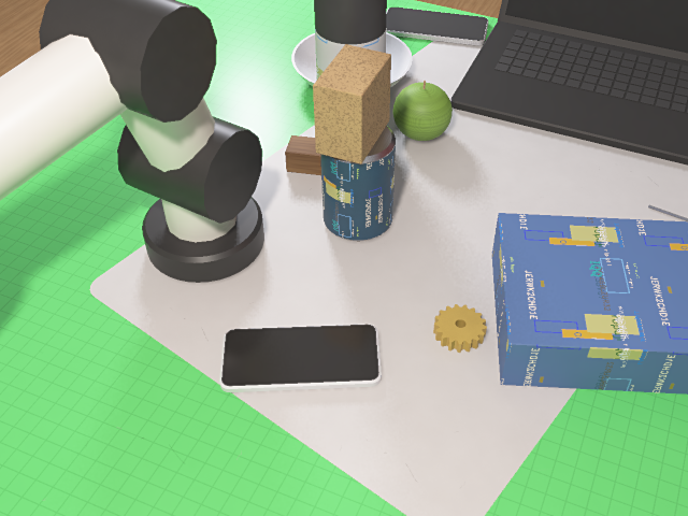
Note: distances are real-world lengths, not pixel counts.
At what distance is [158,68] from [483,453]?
0.398m

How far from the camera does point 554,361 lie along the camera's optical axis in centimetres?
69.7

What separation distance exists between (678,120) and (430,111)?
1.032 feet

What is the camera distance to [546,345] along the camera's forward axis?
2.242 ft

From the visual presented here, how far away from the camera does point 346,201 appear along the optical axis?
818mm

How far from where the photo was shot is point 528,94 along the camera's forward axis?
103.0 centimetres

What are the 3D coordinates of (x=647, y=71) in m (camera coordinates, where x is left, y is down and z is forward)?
(-0.399, -0.246, 1.066)

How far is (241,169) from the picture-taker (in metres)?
0.771

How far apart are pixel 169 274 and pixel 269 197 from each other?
153mm

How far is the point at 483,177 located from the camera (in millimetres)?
931

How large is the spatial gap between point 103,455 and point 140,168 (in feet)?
0.832

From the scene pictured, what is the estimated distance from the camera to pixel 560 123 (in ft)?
3.232

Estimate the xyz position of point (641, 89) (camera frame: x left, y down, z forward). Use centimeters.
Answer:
(-37.9, -21.5, 103.3)

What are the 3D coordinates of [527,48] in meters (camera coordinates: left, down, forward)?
(-0.248, -0.283, 1.105)

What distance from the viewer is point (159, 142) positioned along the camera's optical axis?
705 mm

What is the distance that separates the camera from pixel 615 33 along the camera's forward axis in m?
1.109

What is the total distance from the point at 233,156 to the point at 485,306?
277 mm
